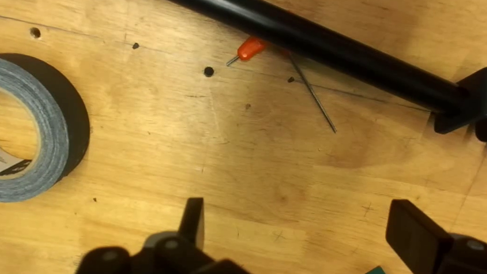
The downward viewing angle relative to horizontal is 76 deg.
